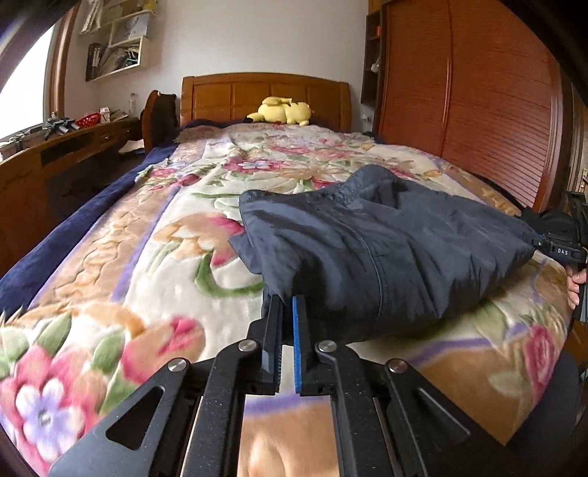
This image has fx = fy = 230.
depth at the spot at column 381, row 120 - 1.50 metres
the spot at column 257, row 138 depth from viewpoint - 1.17 metres
the spot at column 373, row 66 distance from the bed at column 154, row 257 - 2.10 metres
distance camera to the bed at column 154, row 257 - 0.26 metres
